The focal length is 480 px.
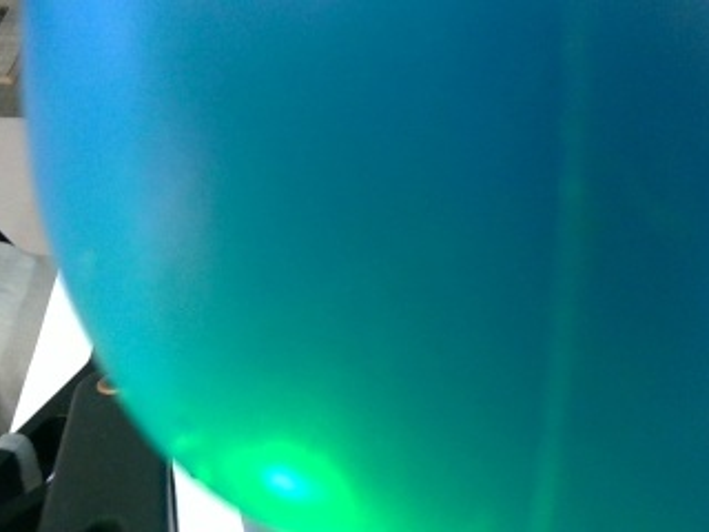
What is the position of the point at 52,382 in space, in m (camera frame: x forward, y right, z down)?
(0.227, -0.151, 0.058)

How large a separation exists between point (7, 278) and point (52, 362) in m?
0.18

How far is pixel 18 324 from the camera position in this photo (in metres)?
0.34

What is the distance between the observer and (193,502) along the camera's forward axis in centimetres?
20.5

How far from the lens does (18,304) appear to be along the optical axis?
0.35 metres

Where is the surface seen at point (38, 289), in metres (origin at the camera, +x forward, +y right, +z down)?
(0.359, -0.251, 0.019)

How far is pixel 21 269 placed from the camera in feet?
1.21

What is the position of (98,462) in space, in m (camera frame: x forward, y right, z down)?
(0.060, -0.034, 0.026)

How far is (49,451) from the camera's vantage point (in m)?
0.07

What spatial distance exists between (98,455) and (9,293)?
37.3 cm

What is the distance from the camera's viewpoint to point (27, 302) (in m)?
0.35

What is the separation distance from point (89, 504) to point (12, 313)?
371 millimetres

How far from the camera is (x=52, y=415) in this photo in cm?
7.4

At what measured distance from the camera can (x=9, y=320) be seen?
34.1 centimetres

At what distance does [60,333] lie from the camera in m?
0.24
